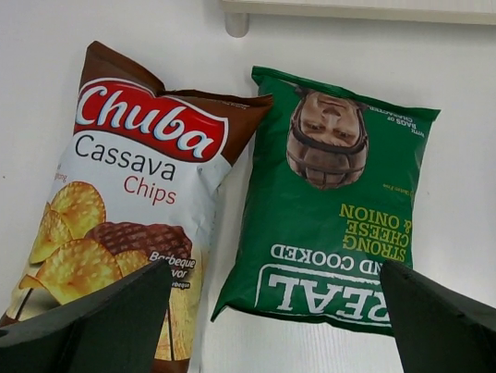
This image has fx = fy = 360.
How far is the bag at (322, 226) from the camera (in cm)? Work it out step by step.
True size ≈ 22.4 cm
Opposite edges: (307, 321), (346, 89)
Apparent size = √((346 - 307)² + (321 - 89)²) = 235 px
Depth = focal length · true size / apparent size = 360 · 22.4 / 235 = 34.3 cm
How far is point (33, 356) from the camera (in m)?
0.065
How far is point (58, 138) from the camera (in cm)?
35.4
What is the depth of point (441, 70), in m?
0.406
